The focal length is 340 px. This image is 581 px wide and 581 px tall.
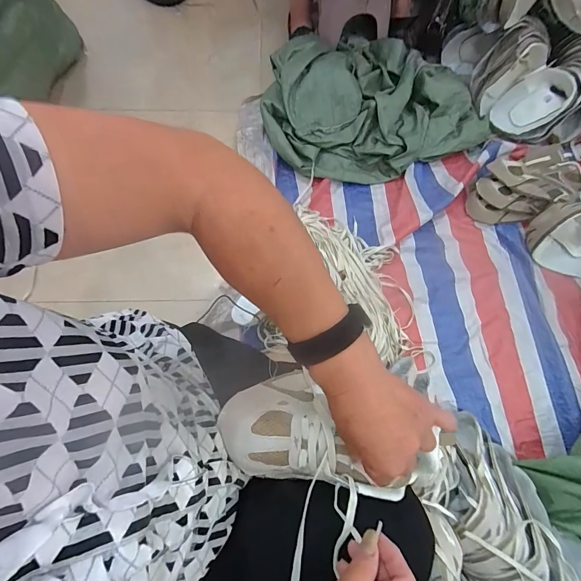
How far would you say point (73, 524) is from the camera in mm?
194

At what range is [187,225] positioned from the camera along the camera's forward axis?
0.745ft

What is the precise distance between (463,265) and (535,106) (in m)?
0.567

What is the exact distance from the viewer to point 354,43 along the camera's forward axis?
1.084 metres

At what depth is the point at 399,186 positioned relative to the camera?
0.949 metres

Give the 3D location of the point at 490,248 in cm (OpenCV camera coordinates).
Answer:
(54.1, -11.5, 91.0)

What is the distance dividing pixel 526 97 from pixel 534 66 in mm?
86

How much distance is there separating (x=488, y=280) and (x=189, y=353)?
0.792 m

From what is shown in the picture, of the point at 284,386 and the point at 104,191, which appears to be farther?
the point at 284,386

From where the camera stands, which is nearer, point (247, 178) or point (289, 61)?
point (247, 178)

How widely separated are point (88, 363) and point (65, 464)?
2.22 inches

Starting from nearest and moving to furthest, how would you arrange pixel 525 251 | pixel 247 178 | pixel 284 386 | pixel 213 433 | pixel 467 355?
pixel 247 178, pixel 213 433, pixel 284 386, pixel 467 355, pixel 525 251

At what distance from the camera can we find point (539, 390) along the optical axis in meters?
0.789

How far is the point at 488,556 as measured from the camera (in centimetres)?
56.5

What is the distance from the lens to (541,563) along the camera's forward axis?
55.2cm

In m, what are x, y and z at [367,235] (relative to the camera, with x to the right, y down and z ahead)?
(0.210, -0.148, 0.921)

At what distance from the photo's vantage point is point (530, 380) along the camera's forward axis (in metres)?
0.797

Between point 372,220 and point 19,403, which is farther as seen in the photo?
point 372,220

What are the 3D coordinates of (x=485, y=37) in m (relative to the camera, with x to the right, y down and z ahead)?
(0.612, -0.795, 1.046)

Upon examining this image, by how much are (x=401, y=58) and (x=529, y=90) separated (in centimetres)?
39.8

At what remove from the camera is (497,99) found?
3.358 feet

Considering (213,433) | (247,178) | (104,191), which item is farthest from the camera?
(213,433)

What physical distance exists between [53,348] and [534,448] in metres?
0.926
